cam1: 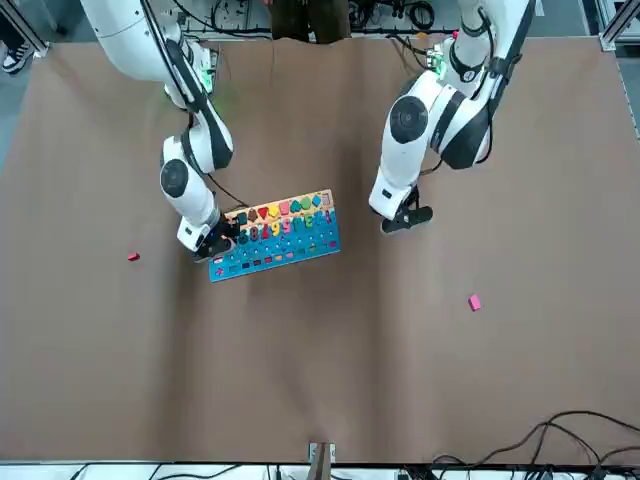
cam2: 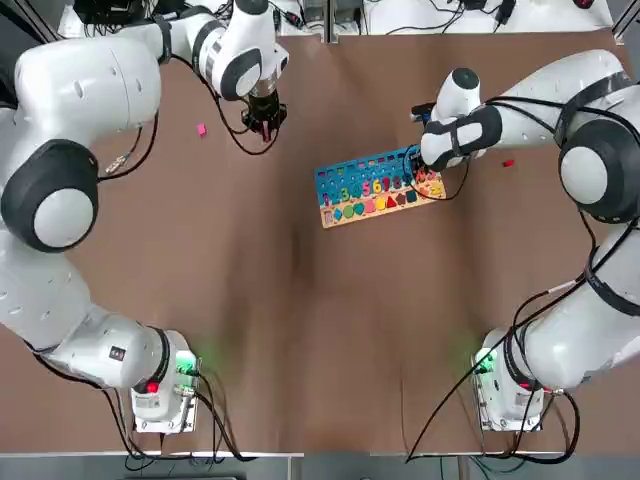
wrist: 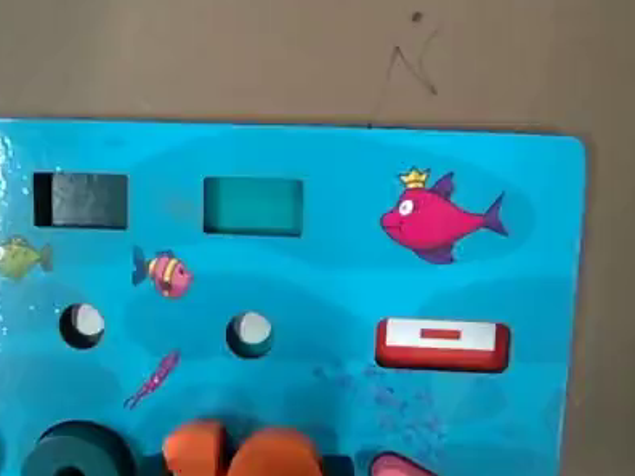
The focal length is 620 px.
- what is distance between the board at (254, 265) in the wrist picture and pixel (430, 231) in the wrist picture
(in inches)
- roughly 1.7 inches
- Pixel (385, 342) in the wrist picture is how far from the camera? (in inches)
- roughly 6.1 inches
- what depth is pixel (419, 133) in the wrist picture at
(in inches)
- roughly 6.0 inches
